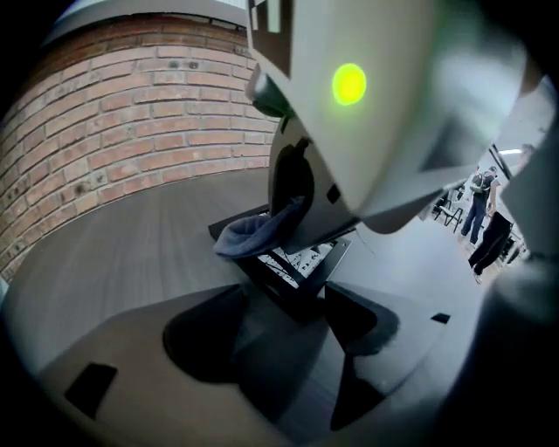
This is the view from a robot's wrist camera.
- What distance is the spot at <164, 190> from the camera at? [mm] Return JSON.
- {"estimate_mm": 325}
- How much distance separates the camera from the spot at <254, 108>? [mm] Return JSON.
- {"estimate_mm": 481}
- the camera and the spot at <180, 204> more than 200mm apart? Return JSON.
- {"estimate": true}
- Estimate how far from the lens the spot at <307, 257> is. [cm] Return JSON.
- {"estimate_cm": 13.7}
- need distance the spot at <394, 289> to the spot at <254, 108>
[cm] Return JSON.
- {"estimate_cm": 73.6}
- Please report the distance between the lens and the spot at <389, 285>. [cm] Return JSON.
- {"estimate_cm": 11.4}
